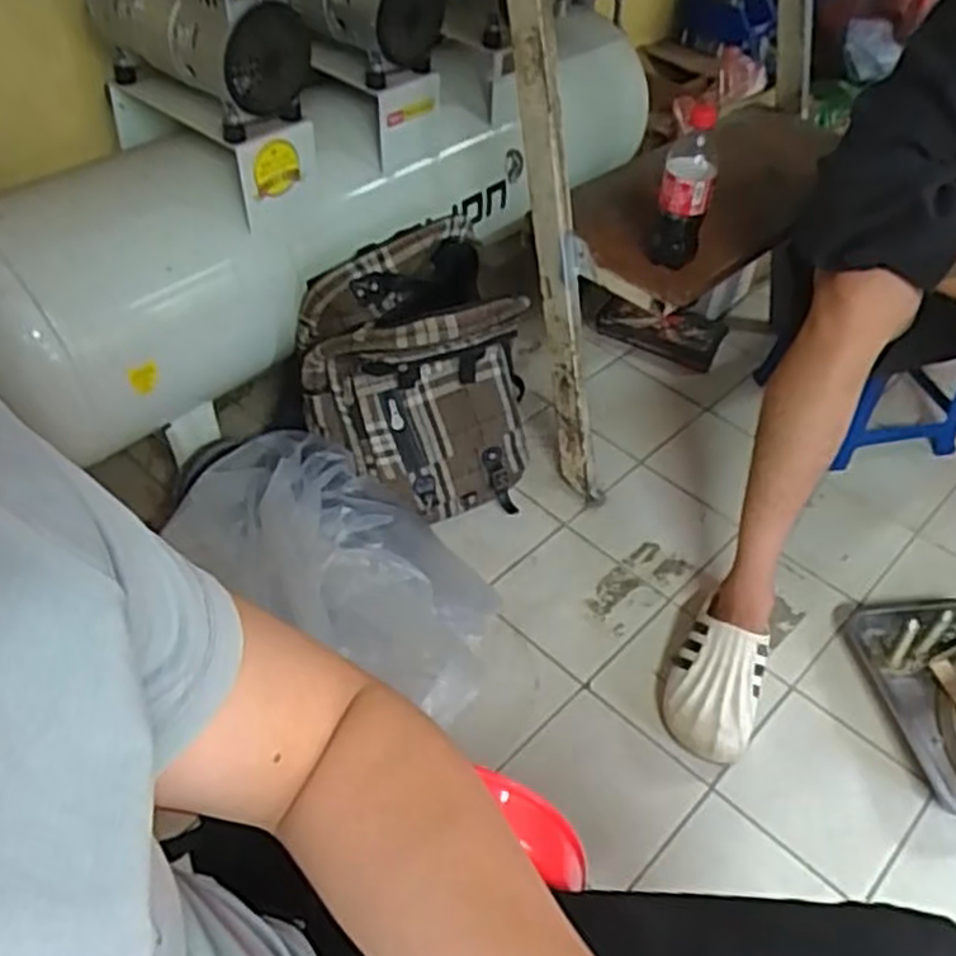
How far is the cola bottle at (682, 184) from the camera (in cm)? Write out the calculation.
Opposite edges: (705, 99), (669, 268)
True size ≈ 20.9 cm
Apparent size = sqrt((705 - 669)^2 + (268 - 99)^2) = 173 px
Focal length ≈ 880 px
Distance = focal length * true size / apparent size = 880 * 20.9 / 173 = 106.3 cm
